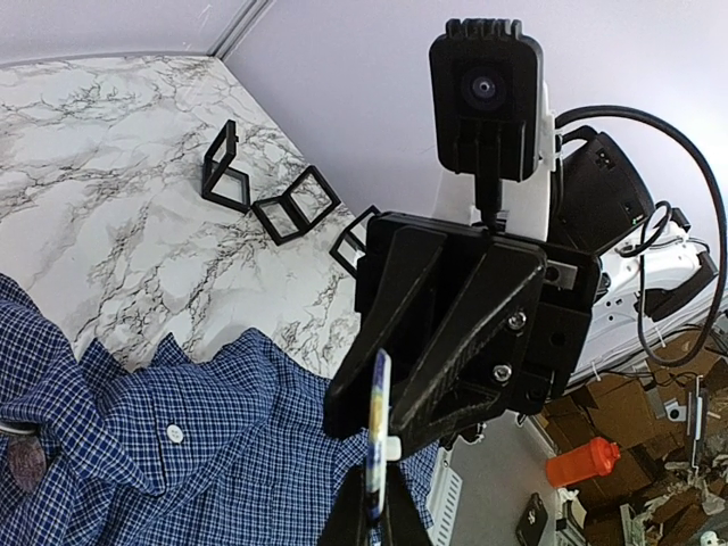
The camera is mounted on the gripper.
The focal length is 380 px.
[request] Work out how far the spot at pixel column 254, row 374 is from the camera's viewpoint. Roughly is fine.
[reply] That's 313 mm.
[request] how far away is the spot at pixel column 643, row 458 from the camera in this shot
Roughly is fine.
[reply] I'd say 2145 mm.
[request] Check if the spot at pixel column 226, row 395 is closer to camera than the spot at pixel column 639, row 403.
[reply] yes
[request] Depth of the spot at pixel column 166, row 65 from the viewer? Roughly is fine.
[reply] Close to 508 mm.
[request] how far between the spot at pixel column 639, row 403 and the spot at pixel column 334, row 203
Roughly is fine.
[reply] approx 2460 mm
